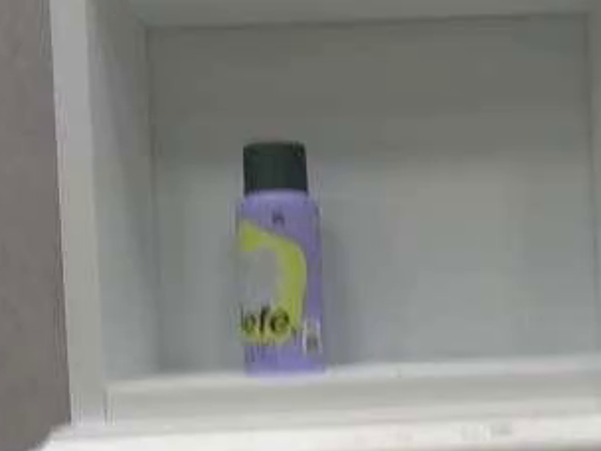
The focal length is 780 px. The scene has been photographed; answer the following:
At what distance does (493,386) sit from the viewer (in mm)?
342

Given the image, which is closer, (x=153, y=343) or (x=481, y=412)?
(x=481, y=412)

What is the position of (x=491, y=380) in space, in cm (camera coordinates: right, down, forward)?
(8.7, 7.1, 34.4)

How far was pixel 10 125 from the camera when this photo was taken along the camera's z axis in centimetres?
48.9

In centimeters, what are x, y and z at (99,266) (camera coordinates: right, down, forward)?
(-9.4, 2.0, 38.6)

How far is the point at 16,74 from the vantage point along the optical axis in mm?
491

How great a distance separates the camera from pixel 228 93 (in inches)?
18.63

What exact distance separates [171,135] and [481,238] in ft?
0.619

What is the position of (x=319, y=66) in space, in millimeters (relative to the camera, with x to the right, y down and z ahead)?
(12, -91, 469)

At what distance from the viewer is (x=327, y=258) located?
45.8cm

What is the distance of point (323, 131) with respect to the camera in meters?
0.465

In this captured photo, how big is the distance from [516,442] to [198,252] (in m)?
0.227

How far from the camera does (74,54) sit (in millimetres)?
396

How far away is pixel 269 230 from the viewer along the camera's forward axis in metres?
0.394

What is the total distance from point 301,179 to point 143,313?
114 mm

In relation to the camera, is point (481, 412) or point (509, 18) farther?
point (509, 18)

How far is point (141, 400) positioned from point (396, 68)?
23.7 cm

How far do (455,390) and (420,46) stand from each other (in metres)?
0.215

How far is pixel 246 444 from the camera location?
1.089 feet

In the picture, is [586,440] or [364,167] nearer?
[586,440]

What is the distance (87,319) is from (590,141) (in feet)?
0.948
